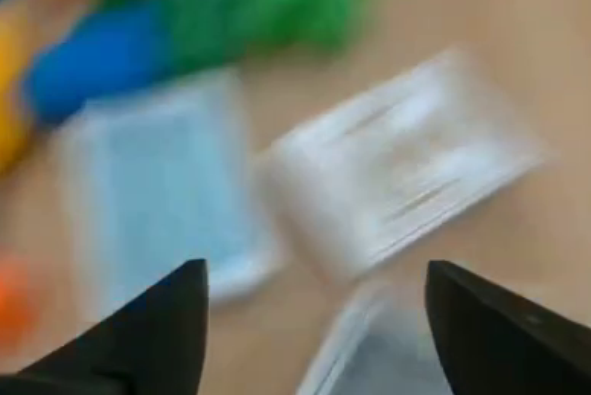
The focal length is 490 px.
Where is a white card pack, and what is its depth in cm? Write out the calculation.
Position in the image: (381, 168)
Edge pixels: (362, 95), (441, 223)
Size in the image = √((441 - 362)² + (223 - 95)²) = 150 px
Real size ≈ 7.1 cm
Distance from the camera = focal length · real size / size in the image = 490 · 7.1 / 150 = 23.2 cm
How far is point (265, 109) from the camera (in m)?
0.244
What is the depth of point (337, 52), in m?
0.261
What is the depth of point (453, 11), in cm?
27.9
